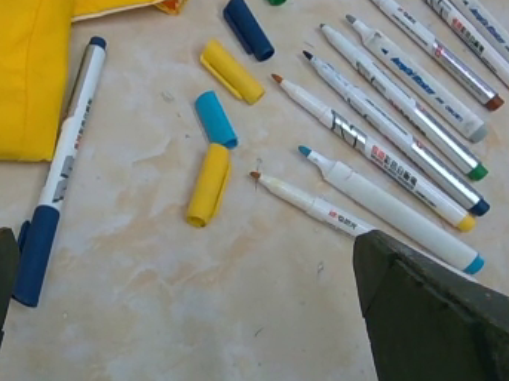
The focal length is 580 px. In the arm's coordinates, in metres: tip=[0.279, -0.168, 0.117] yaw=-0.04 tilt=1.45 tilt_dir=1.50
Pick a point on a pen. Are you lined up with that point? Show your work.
Pen: pixel (37, 233)
Going straight down, the gripper lands at: (118, 353)
Gap right in the image: about -0.039 m
Gap up in the image: about 0.041 m
Image right, in the arm's axes = (cos(yaw), sin(yaw)) = (cos(-0.04), sin(-0.04)) = (0.999, -0.040)
Image up, in the arm's axes = (-sin(yaw), cos(yaw)) = (0.040, 0.999)
Move = gap right * image right + gap up * image up = -0.039 * (0.999, -0.040) + 0.041 * (0.040, 0.999) = (-0.037, 0.043) m
Goal = tip + move = (0.279, -0.168) + (-0.037, 0.043) = (0.242, -0.125) m
Length of the move = sqrt((-0.037)^2 + 0.043^2) = 0.057 m
Lined up (within 0.02 m)? 0.057 >= 0.02, so no
